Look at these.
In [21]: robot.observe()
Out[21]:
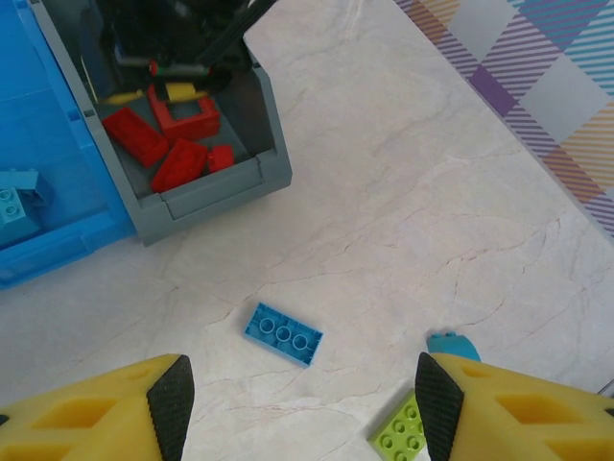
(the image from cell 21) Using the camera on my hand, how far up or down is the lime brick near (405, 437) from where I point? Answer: down by 8.5 inches
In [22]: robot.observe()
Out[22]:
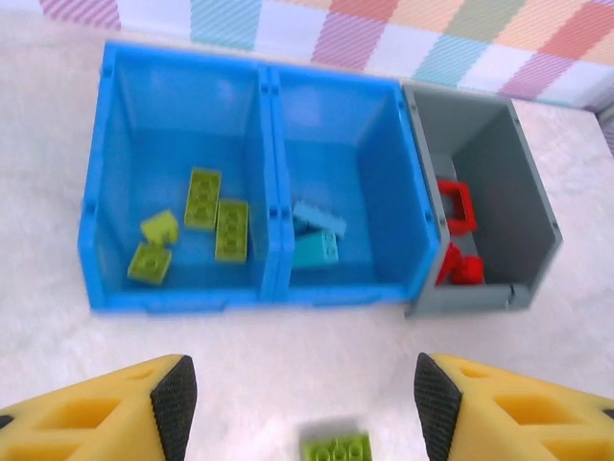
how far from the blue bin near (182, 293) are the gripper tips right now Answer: 10.1 inches
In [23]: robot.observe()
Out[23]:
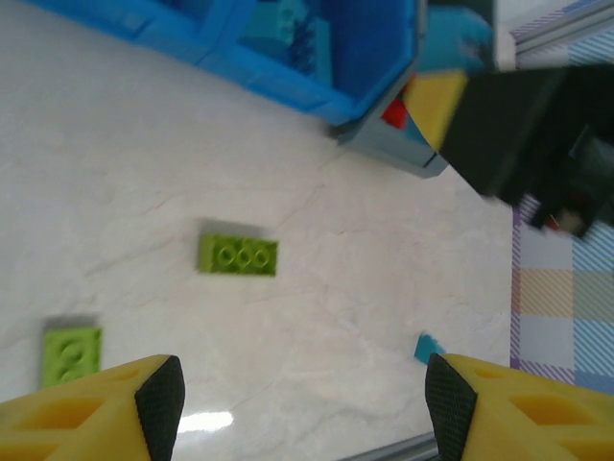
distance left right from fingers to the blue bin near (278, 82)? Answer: left by 0.7 inches
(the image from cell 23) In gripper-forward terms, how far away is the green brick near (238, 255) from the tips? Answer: 7.7 inches
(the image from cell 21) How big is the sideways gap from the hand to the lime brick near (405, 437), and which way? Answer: right by 3.4 inches
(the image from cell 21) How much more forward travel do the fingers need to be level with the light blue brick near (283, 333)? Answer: 7.5 inches
